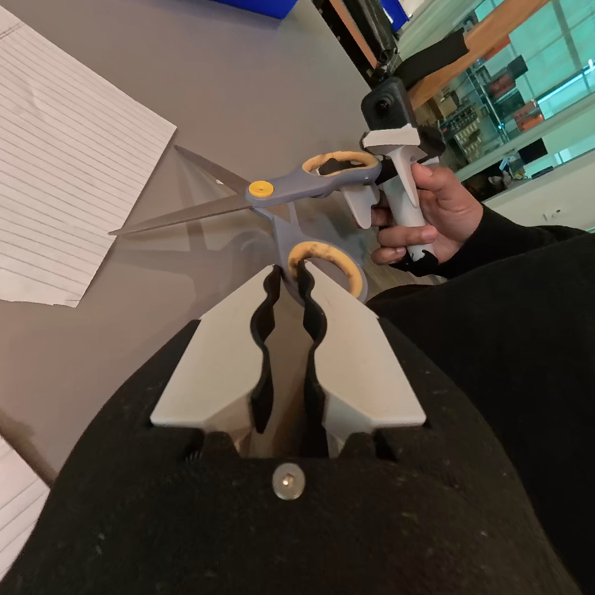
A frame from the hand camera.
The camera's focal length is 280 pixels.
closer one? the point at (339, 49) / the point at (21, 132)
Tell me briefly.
The point at (21, 132) sits closer.
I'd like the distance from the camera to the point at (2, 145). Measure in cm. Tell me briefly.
Approximately 14.6 centimetres.
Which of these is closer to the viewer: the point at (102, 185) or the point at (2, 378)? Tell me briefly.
The nearer one is the point at (2, 378).
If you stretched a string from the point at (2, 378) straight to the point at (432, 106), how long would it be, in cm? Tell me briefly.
531.9 centimetres
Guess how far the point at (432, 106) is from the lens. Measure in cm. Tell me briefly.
405.8 centimetres or so.
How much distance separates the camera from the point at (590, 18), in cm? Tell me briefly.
Maybe 451.0 centimetres.
